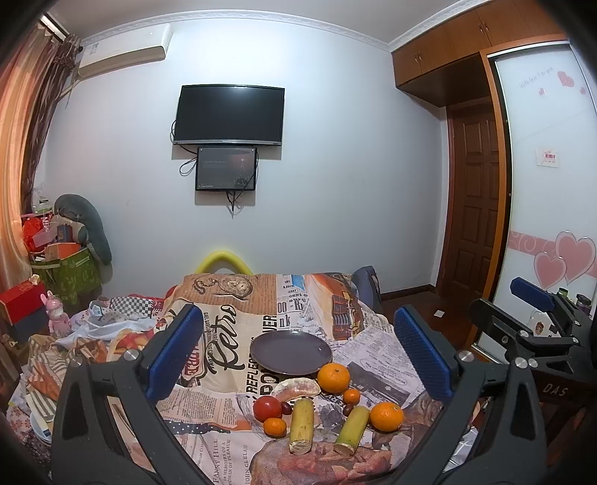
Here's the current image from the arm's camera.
If I'm looking through this camera, how far away is pixel column 394, row 63? Measure in centimeters. No need to be exact.
156 centimetres

How far away does pixel column 111, row 213 sit from the point where this was shot? Measure in centimeters. No need to be exact.
121 centimetres

Any idea how far pixel column 111, row 213 is from pixel column 462, row 356? Measure in centimeters. No need to be exact.
182 centimetres

